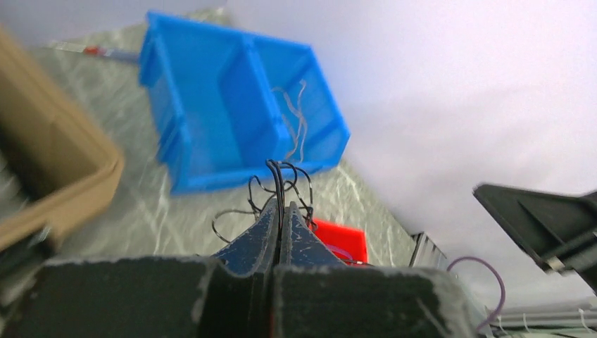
Let me know the depth of the spot at (512,233). Use a full sentence.
Looking through the camera, the spot at (512,233) is about 27 centimeters away.
The spot at (557,267) from the spot at (198,189), distance? Use a full sentence.
A string stretched from the spot at (557,267) to the spot at (198,189) would measure 40 centimeters.
By how much does the camera's distance to the spot at (494,163) exceed its distance to the spot at (198,189)? Use a full sentence.
The depth offset of the spot at (494,163) relative to the spot at (198,189) is 14 centimeters.
Can you tell how far the spot at (185,141) is from the camera? Use a full sentence.
The z-distance from the camera to the spot at (185,141) is 35 centimeters.
Please determine whether the spot at (557,267) is closer to the camera than the spot at (287,80).
Yes.
Measure the spot at (314,201) to the spot at (512,233), straight line. Use a full sentence.
Going straight from the spot at (314,201) to the spot at (512,233) covers 35 centimeters.
